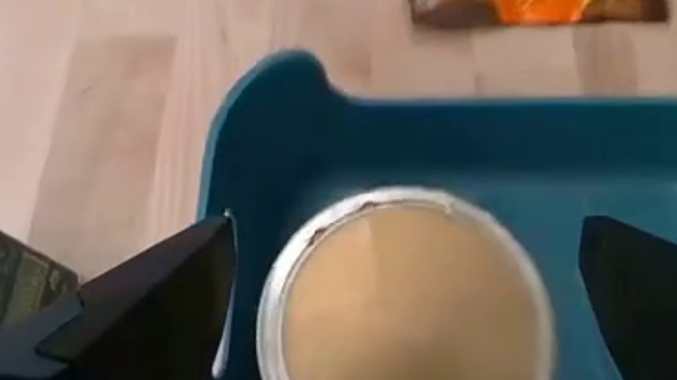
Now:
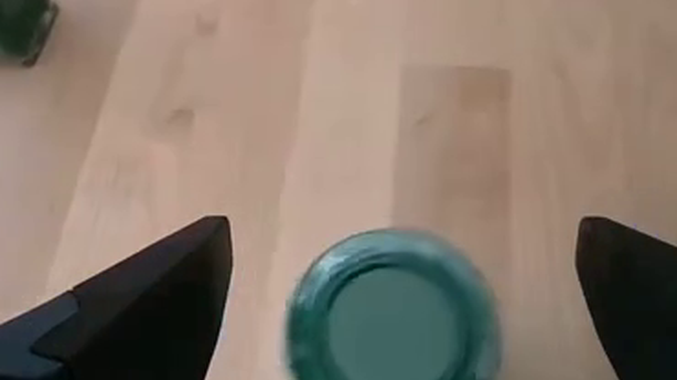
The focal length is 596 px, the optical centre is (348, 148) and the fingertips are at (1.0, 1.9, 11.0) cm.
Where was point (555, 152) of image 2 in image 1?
[204, 112]
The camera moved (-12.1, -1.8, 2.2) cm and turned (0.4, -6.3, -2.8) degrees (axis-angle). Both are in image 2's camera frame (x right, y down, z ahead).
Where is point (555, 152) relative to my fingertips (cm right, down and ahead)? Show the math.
In image 1: (204, 112)
Lens distortion: small
With the camera's turn undone = (204, 112) rotated by (-0.4, 6.3, 2.8) degrees = (274, 112)
Shift in x = 274 - 555 = -281 px
Pixels from centre = 274 - 348 = -74 px
Depth = (focal length * move right - pixels from centre * move ahead) / shift = (596 * (-12.1) - (-74) * 2.2) / (-281) = (-7211.6 - (-162.8)) / (-281) = -7048.8 / (-281) = 25.1 cm
Right of the camera = (x - centre x) * depth / focal length = (555 - 348) * 25.1 / 596 = 8.7 cm
Down from the camera = (y - centre y) * depth / focal length = (152 - 148) * 25.1 / 596 = 0.2 cm
From the fingertips = (right, down, depth) - fingertips = (8.7, 0.2, 25.1) - (1.0, 1.9, 11.0) = (7.7, -1.7, 14.1) cm
Would closing now pinch that exact spot? no
